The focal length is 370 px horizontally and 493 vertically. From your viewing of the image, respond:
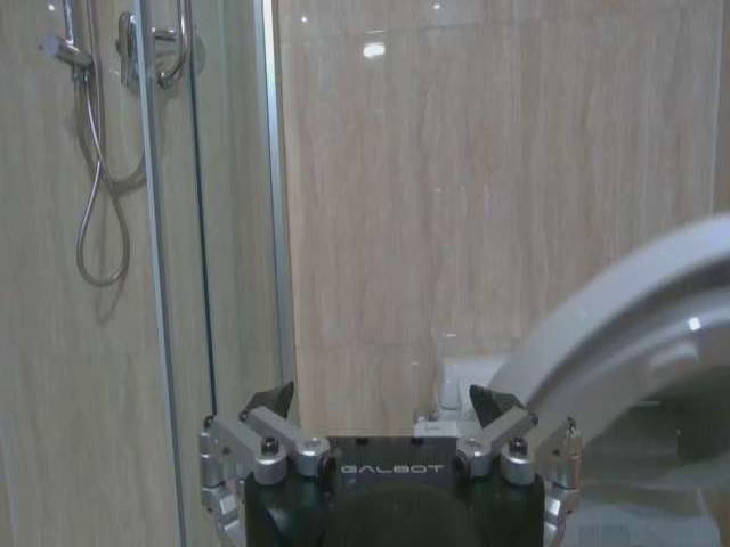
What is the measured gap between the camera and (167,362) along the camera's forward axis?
0.495 m

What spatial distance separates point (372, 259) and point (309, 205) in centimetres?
19.6

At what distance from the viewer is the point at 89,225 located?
3.246 ft

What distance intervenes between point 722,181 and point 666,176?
12.5 cm

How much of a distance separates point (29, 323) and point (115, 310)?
25.6 centimetres

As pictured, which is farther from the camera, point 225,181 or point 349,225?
point 349,225

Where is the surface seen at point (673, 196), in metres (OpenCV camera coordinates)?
(0.757, -0.154, 0.892)

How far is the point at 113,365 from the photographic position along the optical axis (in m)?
1.010

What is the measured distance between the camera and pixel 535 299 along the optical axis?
938 millimetres

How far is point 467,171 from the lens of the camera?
94.2 centimetres

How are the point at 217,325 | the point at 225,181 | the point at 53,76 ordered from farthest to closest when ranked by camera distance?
the point at 53,76 → the point at 225,181 → the point at 217,325

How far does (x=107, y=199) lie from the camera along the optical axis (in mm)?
982

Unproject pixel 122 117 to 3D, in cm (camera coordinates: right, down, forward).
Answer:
(-63.6, -31.8, 96.3)

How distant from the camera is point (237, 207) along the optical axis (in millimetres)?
776

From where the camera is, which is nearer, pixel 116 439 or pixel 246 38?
pixel 246 38

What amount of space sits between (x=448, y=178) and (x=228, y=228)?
0.545m

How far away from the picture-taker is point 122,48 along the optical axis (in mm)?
905

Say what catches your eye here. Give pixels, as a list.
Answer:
- lid [638,309]
